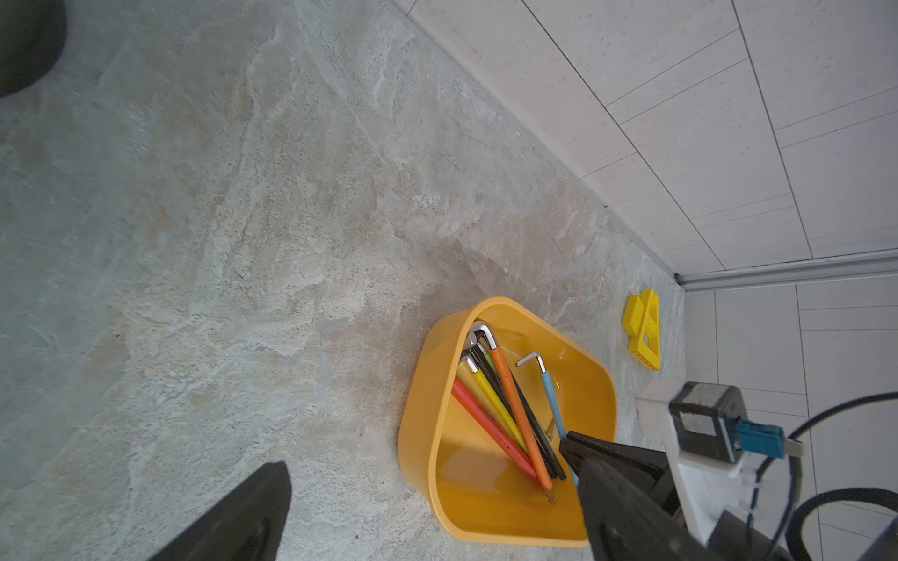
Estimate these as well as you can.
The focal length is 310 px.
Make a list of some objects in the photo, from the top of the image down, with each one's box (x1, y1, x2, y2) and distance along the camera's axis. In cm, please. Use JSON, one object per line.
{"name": "yellow plastic holder", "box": [622, 289, 661, 371], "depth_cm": 53.6}
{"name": "yellow plastic bin", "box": [398, 297, 617, 547], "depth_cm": 29.6}
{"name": "orange hex key", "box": [471, 321, 557, 504], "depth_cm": 30.3}
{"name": "yellow hex key", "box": [462, 354, 527, 451], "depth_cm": 32.0}

